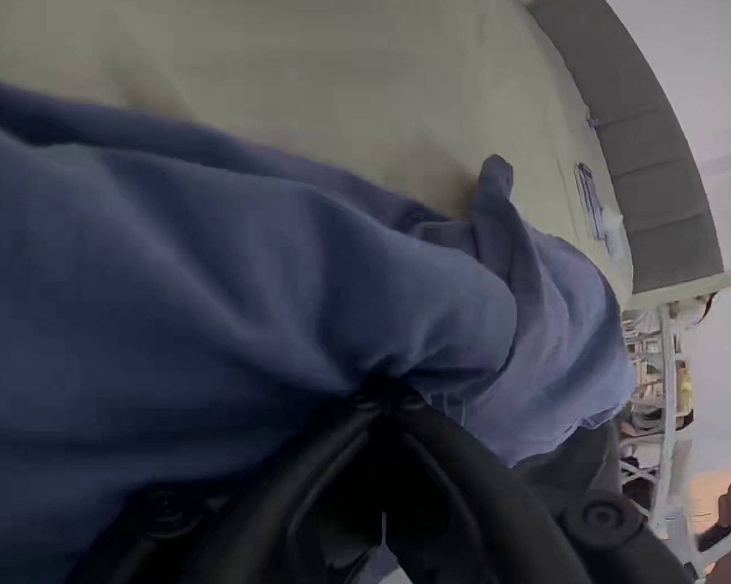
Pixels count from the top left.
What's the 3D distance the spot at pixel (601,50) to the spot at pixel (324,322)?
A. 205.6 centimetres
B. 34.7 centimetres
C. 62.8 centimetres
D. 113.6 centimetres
D
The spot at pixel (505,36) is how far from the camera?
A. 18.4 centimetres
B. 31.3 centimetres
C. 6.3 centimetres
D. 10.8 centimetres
B
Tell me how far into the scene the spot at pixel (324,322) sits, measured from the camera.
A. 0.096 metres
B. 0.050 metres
A
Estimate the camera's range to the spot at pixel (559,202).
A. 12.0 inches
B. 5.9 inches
A
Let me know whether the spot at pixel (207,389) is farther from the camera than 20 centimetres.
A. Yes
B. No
B
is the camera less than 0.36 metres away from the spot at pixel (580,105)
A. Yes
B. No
B
